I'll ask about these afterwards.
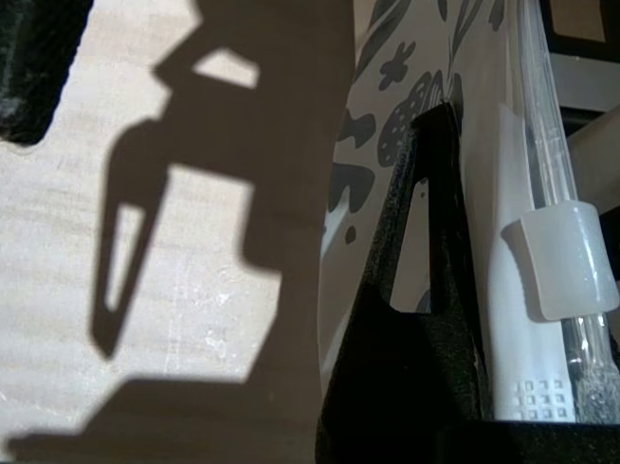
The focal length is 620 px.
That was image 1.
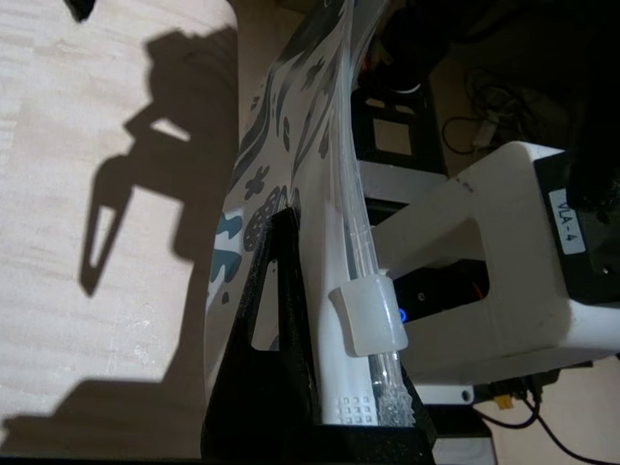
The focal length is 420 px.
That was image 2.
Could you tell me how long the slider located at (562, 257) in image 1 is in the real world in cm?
1.2cm.
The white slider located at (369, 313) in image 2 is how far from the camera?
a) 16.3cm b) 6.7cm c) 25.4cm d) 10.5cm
b
